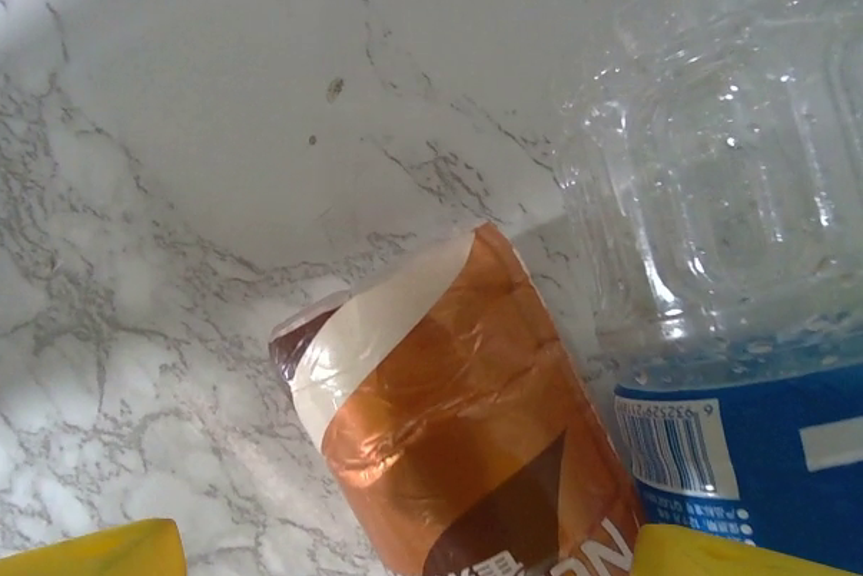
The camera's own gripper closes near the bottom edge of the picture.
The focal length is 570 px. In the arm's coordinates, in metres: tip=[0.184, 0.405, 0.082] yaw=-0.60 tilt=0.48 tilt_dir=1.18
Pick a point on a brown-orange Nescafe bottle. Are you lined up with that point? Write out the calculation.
Brown-orange Nescafe bottle: pixel (470, 480)
Where the gripper would land: (413, 535)
Error right in the image ≈ 0.010 m
Error up in the image ≈ 0.010 m
Image right, in the arm's axes = (cos(yaw), sin(yaw)) = (cos(-0.60), sin(-0.60)) = (0.825, -0.565)
Image up, in the arm's axes = (-sin(yaw), cos(yaw)) = (0.565, 0.825)
Move = error right * image right + error up * image up = 0.010 * (0.825, -0.565) + 0.010 * (0.565, 0.825) = (0.014, 0.003) m
New position = tip + move = (0.184, 0.405) + (0.014, 0.003) = (0.198, 0.408) m
Distance to move = sqrt(0.014^2 + 0.003^2) = 0.014 m
Lined up (within 0.02 m)? 0.014 < 0.02, so yes
